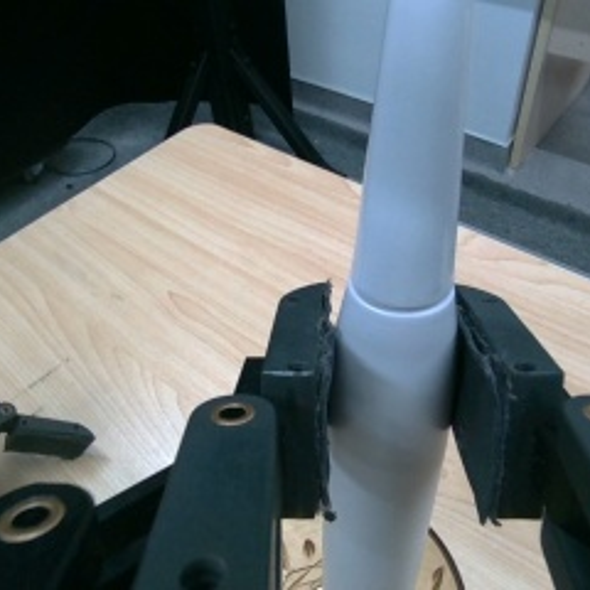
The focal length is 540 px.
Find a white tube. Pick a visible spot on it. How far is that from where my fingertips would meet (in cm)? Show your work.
Where the fingertips would meet: pixel (383, 325), depth ≈ 11.2 cm
White tube: pixel (397, 323), depth ≈ 8.3 cm
Ahead = object depth - fingertip depth = 8.3 - 11.2 = -2.9 cm
Right of the fingertips ≈ 0.0 cm
Down from the fingertips ≈ -0.2 cm
Distance = sqrt(ahead^2 + right^2 + down^2) = sqrt((-2.9)^2 + 0.0^2 + (-0.2)^2) = 2.9 cm
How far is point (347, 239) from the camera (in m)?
0.415
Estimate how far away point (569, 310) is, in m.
0.361
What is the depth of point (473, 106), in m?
1.388
